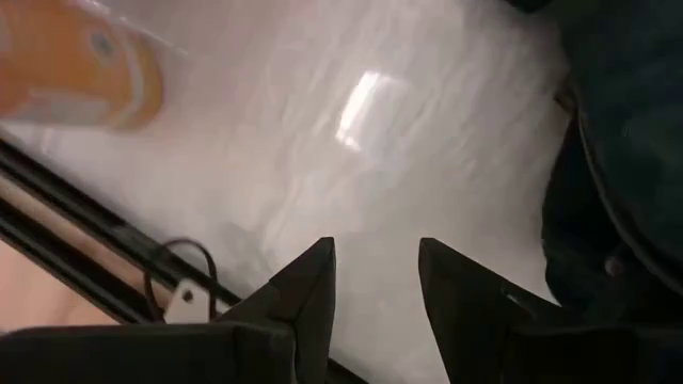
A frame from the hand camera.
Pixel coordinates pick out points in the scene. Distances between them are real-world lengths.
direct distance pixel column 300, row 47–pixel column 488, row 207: 18.5cm.
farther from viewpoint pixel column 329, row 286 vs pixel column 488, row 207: Pixel column 488, row 207.
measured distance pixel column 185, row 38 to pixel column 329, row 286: 27.4cm.
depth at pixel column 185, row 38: 27.9cm.
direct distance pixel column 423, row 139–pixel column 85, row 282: 28.4cm.
